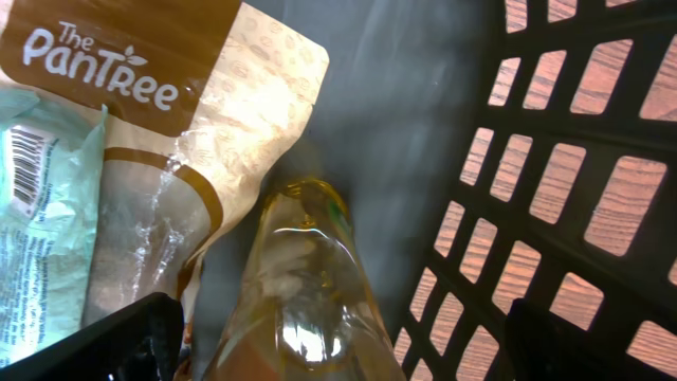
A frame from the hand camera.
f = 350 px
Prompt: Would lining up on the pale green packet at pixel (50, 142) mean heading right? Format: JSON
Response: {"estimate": false}

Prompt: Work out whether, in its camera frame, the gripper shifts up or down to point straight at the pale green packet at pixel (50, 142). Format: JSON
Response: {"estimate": "up"}

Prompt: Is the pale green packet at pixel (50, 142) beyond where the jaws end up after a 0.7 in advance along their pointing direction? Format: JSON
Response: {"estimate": true}

